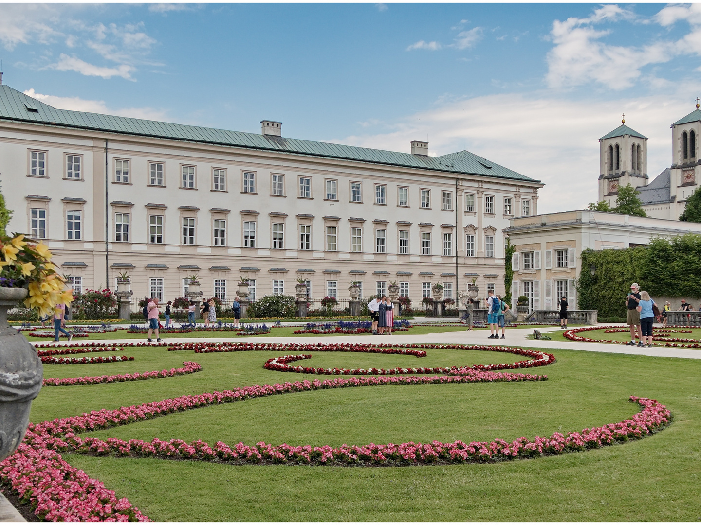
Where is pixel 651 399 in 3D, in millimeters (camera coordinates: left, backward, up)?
(-3439, -9177, -1566)

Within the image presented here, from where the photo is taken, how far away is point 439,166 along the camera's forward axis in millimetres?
66878

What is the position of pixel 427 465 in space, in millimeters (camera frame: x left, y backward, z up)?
(-584, -6156, -1537)

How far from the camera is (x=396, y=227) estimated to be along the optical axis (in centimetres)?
6284

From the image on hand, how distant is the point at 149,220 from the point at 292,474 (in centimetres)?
4923

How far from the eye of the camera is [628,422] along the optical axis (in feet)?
24.6

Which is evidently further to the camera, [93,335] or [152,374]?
[93,335]

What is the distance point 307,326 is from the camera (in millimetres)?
32525

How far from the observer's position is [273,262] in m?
57.4

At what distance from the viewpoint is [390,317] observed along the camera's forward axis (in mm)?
28934

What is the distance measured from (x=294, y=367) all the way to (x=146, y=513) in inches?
337

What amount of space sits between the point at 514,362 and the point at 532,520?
10227 mm

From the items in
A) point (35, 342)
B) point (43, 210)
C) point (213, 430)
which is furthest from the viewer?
point (43, 210)

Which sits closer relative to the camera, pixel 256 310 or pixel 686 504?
pixel 686 504

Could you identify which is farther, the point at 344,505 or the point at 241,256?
the point at 241,256

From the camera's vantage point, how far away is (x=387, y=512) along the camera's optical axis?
4.97 m

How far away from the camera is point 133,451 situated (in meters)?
6.82

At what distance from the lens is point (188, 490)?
5.53 m

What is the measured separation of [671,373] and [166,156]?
1793 inches

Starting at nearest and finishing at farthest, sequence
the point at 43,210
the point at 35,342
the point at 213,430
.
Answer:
1. the point at 213,430
2. the point at 35,342
3. the point at 43,210

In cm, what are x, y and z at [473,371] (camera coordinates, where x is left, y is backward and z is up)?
(-198, -1306, -175)

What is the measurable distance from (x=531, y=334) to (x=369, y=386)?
1638 cm

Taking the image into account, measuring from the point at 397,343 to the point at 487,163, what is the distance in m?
51.9
